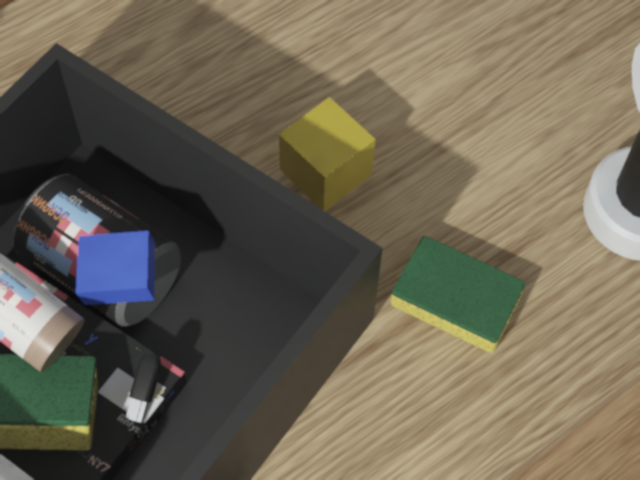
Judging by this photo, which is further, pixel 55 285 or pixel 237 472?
pixel 55 285

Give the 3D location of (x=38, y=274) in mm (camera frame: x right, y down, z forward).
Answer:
(-222, 27, 951)

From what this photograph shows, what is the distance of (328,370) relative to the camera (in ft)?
2.954

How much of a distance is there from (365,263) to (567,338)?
202 mm

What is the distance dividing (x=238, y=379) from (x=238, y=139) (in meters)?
0.218

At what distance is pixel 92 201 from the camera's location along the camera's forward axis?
2.967 feet

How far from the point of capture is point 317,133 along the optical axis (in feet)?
3.140

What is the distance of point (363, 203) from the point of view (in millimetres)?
990

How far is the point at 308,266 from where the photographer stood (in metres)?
0.910

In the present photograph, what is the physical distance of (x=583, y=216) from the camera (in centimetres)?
98.7

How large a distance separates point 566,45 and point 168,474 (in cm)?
51.4

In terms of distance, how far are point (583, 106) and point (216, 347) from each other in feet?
1.256

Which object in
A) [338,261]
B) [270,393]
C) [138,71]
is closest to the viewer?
[270,393]

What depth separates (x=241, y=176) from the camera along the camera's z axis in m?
0.862

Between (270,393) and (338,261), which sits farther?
(338,261)

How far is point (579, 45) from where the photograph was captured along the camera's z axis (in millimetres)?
1070

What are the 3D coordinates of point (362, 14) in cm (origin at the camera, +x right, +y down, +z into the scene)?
(3.8, -20.3, 108.3)
